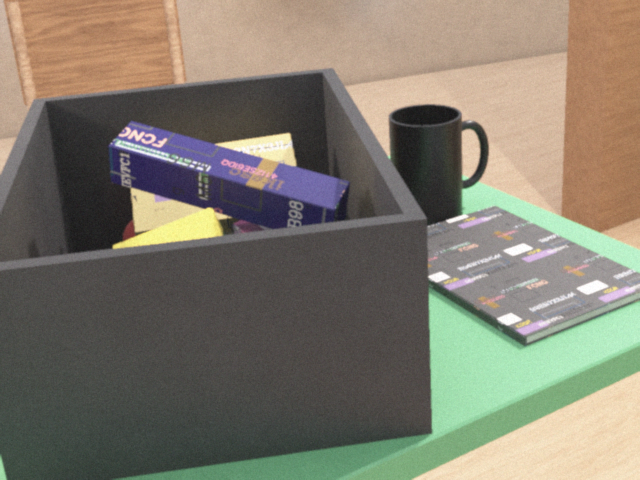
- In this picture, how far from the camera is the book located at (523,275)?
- 908 mm
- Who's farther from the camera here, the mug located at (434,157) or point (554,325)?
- The mug located at (434,157)
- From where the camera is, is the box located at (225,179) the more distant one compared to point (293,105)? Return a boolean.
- False
